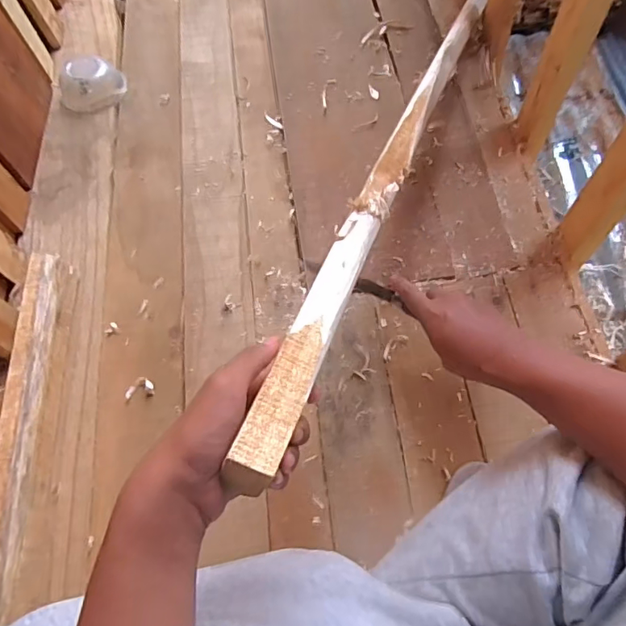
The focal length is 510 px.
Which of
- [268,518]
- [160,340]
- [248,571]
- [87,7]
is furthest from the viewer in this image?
[87,7]

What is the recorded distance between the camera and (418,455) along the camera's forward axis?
562 millimetres

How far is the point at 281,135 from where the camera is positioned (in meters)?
0.769

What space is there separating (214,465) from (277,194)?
0.477m

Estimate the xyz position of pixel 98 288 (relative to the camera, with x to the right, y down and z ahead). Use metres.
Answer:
(-0.267, -0.032, 0.671)

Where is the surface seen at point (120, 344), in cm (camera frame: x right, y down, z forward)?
(-22.7, 3.7, 63.6)

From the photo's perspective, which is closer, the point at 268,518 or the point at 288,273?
the point at 268,518

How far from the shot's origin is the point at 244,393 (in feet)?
1.105

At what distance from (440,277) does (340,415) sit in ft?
0.729

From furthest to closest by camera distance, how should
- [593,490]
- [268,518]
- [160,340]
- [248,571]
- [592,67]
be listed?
[592,67] > [160,340] > [268,518] > [248,571] > [593,490]

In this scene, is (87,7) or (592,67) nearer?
(87,7)

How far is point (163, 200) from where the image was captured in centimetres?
72.8

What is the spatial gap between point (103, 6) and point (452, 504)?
0.977m

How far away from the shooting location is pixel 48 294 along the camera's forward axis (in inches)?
24.43

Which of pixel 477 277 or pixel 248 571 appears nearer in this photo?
pixel 248 571

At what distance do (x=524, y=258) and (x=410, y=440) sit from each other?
0.289 metres

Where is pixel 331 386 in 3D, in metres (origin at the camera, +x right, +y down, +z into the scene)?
(0.023, 0.086, 0.599)

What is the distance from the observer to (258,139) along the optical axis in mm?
770

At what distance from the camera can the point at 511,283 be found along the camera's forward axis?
638 millimetres

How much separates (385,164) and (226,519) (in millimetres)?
403

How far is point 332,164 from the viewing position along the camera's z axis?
73.7 cm

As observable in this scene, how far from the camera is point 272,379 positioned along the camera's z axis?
35.1 cm

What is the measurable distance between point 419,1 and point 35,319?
79.5 cm
